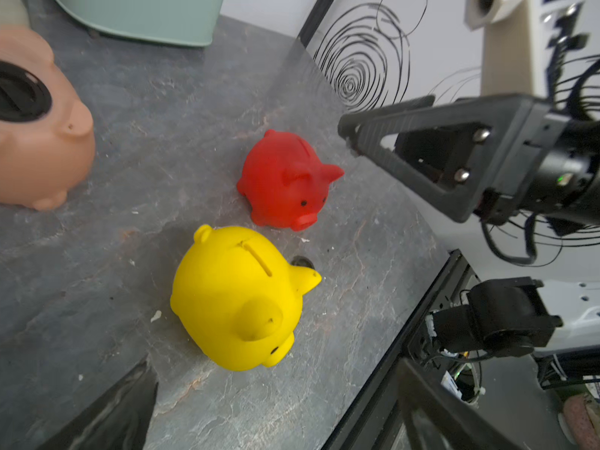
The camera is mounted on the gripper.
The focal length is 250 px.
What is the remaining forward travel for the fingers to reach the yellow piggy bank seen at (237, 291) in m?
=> around 0.081 m
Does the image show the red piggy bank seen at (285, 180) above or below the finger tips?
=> above
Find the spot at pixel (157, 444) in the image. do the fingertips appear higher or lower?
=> higher
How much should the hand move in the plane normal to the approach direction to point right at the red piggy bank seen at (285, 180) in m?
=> right: 0.012 m, up: 0.005 m
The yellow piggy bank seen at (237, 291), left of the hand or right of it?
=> left
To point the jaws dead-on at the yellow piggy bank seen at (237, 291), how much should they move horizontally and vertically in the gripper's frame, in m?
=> left: 0.027 m, down: 0.034 m
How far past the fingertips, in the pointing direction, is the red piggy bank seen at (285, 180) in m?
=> around 0.209 m
